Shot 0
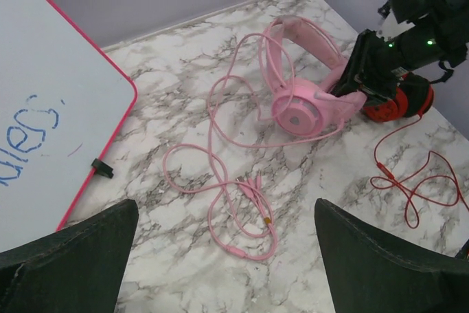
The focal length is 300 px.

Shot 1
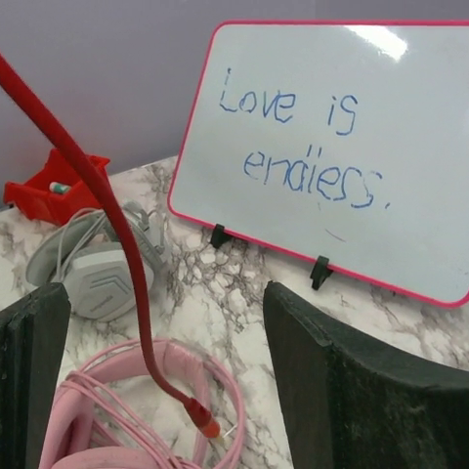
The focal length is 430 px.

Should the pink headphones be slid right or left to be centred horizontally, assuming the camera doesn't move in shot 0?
left
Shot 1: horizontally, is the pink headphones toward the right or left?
left
